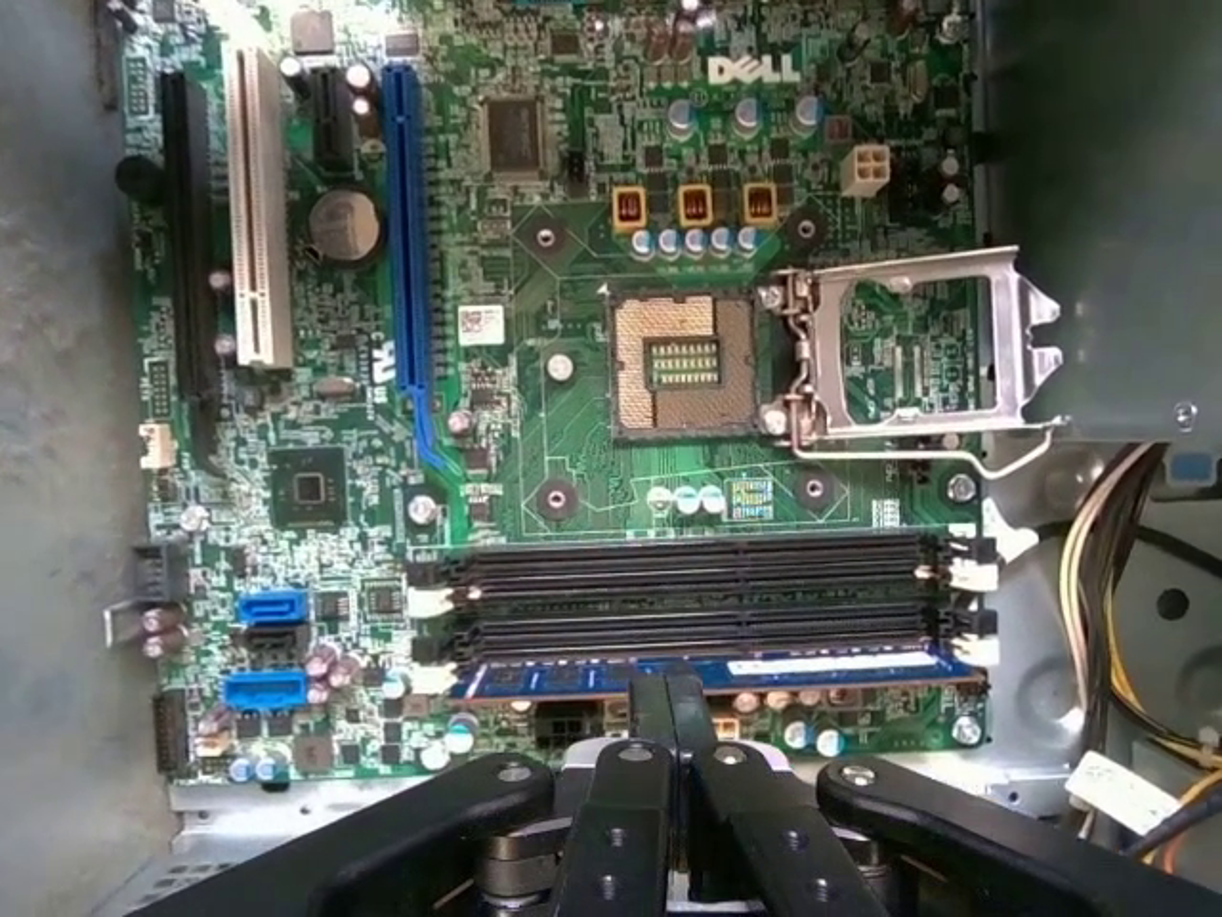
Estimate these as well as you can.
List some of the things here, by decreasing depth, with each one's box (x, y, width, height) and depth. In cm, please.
blue RAM module: [221, 671, 88, 42]; 21.8 cm
blue RAM module: [237, 588, 72, 39]; 21.3 cm
green motherboard: [120, 0, 865, 783]; 20.7 cm
blue RAM module: [382, 63, 61, 405]; 20.7 cm
blue RAM module: [451, 648, 527, 53]; 19.6 cm

